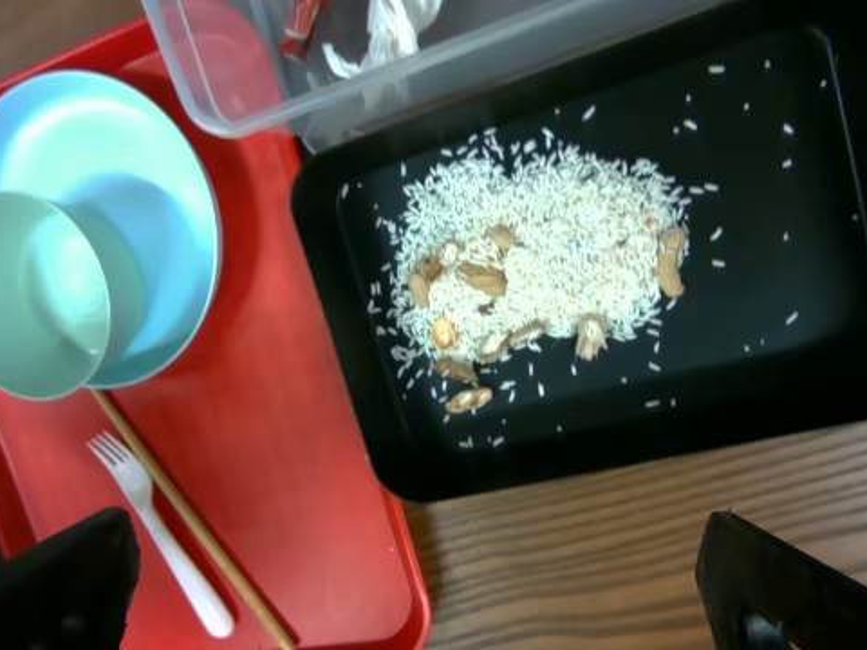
1. If the end effector travels 34 centimetres straight along where it's pointed, does it stop short of the chopstick?
no
2. sideways move needed to align with the chopstick? I need it in cm. Answer in a sentence.
Measured sideways from the fingers, the position of the chopstick is 19.7 centimetres to the left.
3. Estimate the left/right move needed to align the gripper with the black tray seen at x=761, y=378. I need it in cm. Answer in a sentence.
To line the gripper up with the black tray, it needs to move 17.2 centimetres to the right.
4. how much distance between gripper fingers and the red snack wrapper
I need it in cm. Answer in a sentence.
The red snack wrapper sits 28.1 centimetres from the gripper's fingertips.
